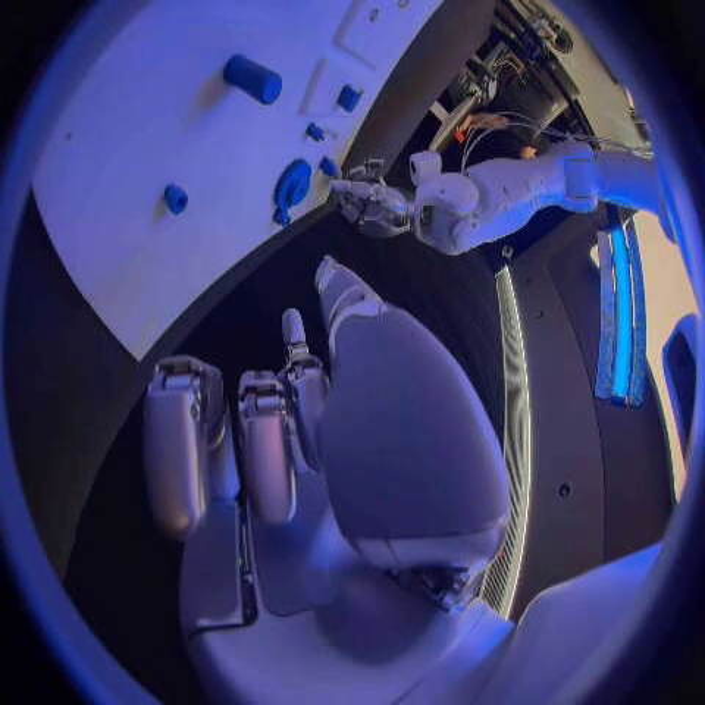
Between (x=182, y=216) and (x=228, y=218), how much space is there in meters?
0.060

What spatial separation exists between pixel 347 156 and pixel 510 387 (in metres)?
1.757

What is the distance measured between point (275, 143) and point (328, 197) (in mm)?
259

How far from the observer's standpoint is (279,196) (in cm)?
20.6

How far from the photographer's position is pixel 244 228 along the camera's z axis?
0.204 metres

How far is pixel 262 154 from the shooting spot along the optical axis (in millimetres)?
143

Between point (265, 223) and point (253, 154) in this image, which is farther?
point (265, 223)

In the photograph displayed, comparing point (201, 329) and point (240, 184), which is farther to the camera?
point (201, 329)

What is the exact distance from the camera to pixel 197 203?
11.6cm

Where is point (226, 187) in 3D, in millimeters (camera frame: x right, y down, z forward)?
(-109, -119, 135)

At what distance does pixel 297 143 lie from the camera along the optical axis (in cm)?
17.2

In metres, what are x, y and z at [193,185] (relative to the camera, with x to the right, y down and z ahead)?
(-0.115, -0.099, 0.100)

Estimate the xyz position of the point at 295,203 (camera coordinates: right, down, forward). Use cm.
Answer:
(-6.9, -16.0, 23.2)

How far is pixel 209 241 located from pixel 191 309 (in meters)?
0.096

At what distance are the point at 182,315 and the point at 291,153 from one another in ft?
0.681

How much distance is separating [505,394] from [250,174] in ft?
6.046

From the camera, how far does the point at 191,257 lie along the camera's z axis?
0.493 feet

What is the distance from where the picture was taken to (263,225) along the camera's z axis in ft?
0.778

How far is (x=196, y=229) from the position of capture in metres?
0.134

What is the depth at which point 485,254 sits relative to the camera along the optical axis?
216.3cm

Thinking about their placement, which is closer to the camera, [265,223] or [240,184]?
[240,184]
